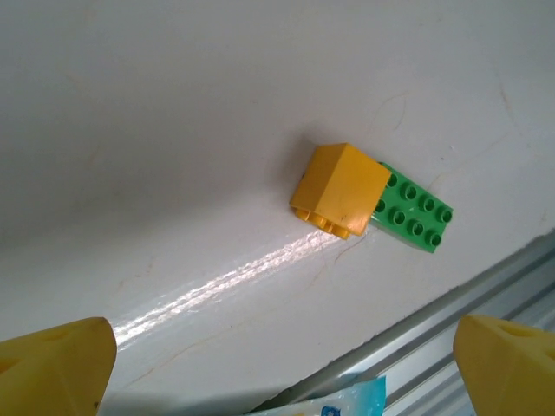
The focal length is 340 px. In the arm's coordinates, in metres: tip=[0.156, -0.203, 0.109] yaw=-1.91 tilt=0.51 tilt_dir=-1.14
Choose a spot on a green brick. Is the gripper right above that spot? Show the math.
Green brick: pixel (408, 210)
Spot straight below the gripper: (216, 257)
Error right in the image: about 0.109 m
Error up in the image: about 0.022 m
Image right, in the arm's axes = (cos(yaw), sin(yaw)) = (cos(-1.91), sin(-1.91)) = (-0.333, -0.943)
Image up, in the arm's axes = (-sin(yaw), cos(yaw)) = (0.943, -0.333)
Move = error right * image right + error up * image up = 0.109 * (-0.333, -0.943) + 0.022 * (0.943, -0.333) = (-0.016, -0.110) m
Target = tip + move = (0.156, -0.203) + (-0.016, -0.110) = (0.140, -0.313) m
Distance to move = sqrt((-0.016)^2 + (-0.110)^2) = 0.111 m
Lined up (within 0.02 m)? 0.111 >= 0.02, so no
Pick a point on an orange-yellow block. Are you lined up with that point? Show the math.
Orange-yellow block: pixel (340, 190)
Spot straight below the gripper: (216, 257)
Error right in the image: about 0.056 m
Error up in the image: about 0.036 m
Image right, in the arm's axes = (cos(yaw), sin(yaw)) = (cos(-1.91), sin(-1.91)) = (-0.333, -0.943)
Image up, in the arm's axes = (-sin(yaw), cos(yaw)) = (0.943, -0.333)
Move = error right * image right + error up * image up = 0.056 * (-0.333, -0.943) + 0.036 * (0.943, -0.333) = (0.015, -0.065) m
Target = tip + move = (0.156, -0.203) + (0.015, -0.065) = (0.171, -0.268) m
Distance to move = sqrt(0.015^2 + (-0.065)^2) = 0.067 m
Lined up (within 0.02 m)? 0.067 >= 0.02, so no
